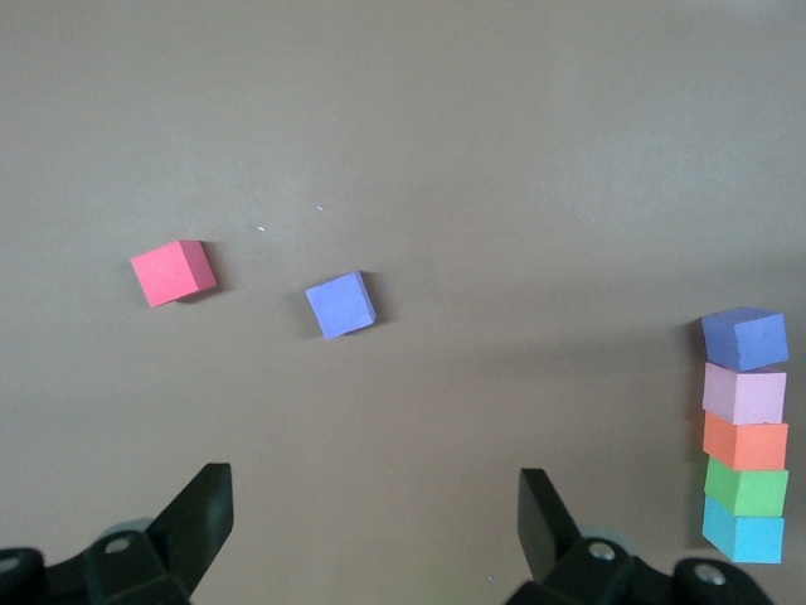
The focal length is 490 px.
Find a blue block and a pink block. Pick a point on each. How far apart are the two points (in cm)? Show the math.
Blue block: pixel (340, 301), depth: about 55.3 cm
Pink block: pixel (174, 271), depth: about 54.8 cm
Gap across the image: about 19.0 cm
Depth gap = 55.3 - 54.8 = 0.5 cm
Distance = sqrt(gap across the image^2 + depth gap^2) = sqrt(19.0^2 + 0.5^2) = 19.0 cm
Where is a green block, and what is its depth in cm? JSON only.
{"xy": [746, 492], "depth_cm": 58.8}
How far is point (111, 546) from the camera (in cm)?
10.7
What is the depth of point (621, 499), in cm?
65.1
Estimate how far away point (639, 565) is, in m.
0.108
